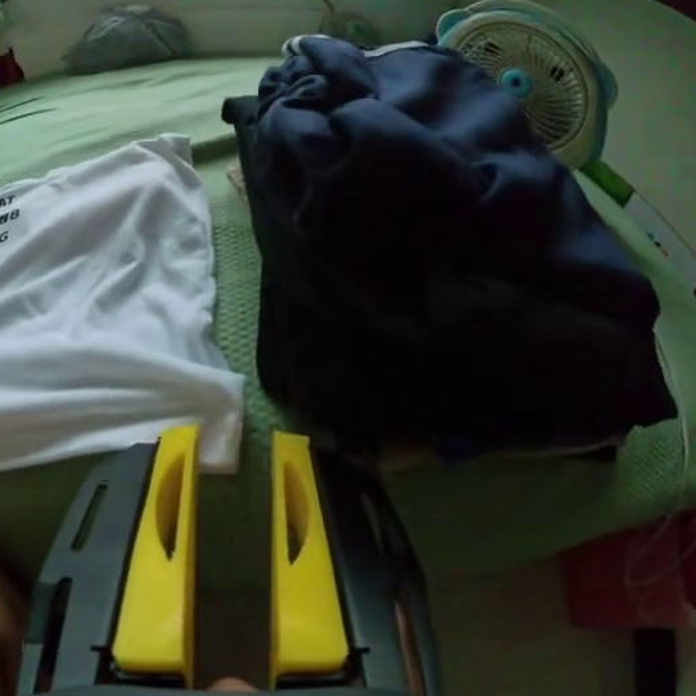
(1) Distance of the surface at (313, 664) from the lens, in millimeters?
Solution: 49 millimeters
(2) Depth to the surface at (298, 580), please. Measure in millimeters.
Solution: 64 millimeters
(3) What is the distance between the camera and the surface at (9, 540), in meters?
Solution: 0.150 meters
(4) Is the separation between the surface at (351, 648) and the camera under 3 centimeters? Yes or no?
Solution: no
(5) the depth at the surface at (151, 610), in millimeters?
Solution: 49 millimeters
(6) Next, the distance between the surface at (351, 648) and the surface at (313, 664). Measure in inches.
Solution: 0.3 inches
